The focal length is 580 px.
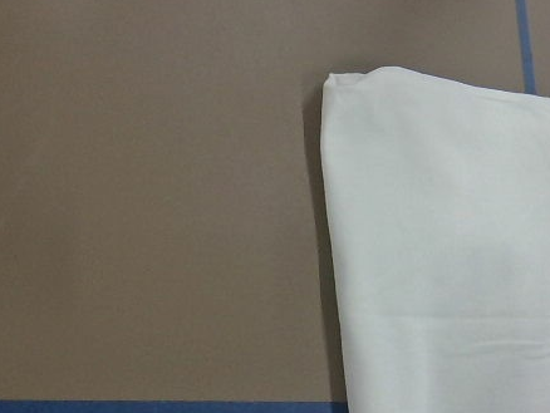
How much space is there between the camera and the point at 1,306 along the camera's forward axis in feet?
0.80

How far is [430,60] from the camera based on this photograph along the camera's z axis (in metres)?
0.39

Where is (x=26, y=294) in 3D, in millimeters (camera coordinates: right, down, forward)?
(-109, 39, 250)

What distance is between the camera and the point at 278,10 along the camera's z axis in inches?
13.66

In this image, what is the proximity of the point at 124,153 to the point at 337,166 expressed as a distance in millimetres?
117

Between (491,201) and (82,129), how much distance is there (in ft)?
0.81

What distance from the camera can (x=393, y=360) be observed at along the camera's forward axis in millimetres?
311

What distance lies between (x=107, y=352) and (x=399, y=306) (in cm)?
15.7

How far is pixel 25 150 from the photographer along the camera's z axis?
265 mm

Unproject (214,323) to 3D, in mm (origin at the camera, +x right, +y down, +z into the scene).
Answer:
(-30, 57, 282)

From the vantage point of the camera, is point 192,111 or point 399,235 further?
point 399,235

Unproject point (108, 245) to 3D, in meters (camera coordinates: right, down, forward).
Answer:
(-0.078, 0.018, 0.270)

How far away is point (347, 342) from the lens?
0.30m

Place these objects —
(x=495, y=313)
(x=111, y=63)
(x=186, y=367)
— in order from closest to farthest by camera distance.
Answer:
1. (x=186, y=367)
2. (x=111, y=63)
3. (x=495, y=313)

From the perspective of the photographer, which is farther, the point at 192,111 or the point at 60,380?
the point at 192,111

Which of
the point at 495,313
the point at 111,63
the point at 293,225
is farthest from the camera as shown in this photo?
the point at 495,313

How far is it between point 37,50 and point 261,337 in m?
0.18

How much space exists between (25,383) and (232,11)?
0.733 ft

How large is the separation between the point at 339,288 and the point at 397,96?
124 mm

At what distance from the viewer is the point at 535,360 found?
1.158ft

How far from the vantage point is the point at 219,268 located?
29.1cm

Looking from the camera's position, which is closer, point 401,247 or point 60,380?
point 60,380

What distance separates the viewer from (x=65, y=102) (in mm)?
279
